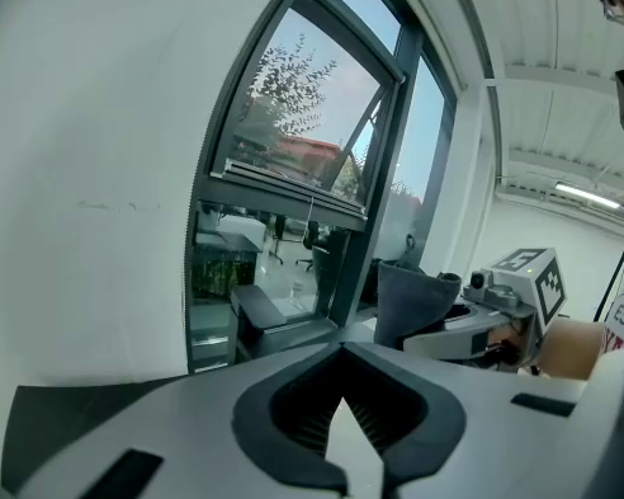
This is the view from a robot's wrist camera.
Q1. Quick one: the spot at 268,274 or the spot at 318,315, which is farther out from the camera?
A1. The spot at 318,315 is farther.

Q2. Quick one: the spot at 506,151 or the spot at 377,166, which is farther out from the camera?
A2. The spot at 506,151 is farther.

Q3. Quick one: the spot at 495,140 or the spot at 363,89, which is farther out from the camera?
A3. The spot at 495,140 is farther.

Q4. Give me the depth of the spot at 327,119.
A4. Depth: 68.1 cm.

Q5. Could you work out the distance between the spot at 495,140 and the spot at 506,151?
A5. roughly 32.3 cm

